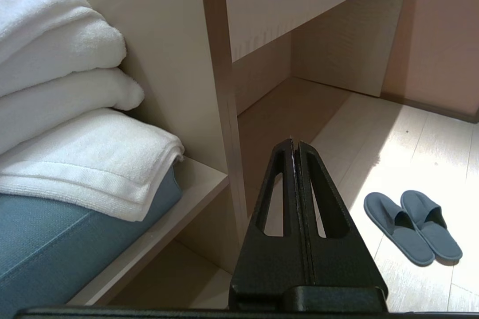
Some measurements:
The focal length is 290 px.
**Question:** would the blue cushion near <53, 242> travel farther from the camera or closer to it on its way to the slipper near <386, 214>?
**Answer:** farther

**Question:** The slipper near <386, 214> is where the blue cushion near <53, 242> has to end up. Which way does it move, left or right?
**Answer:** right

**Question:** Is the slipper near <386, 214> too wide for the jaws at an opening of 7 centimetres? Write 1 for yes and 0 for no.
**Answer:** 1

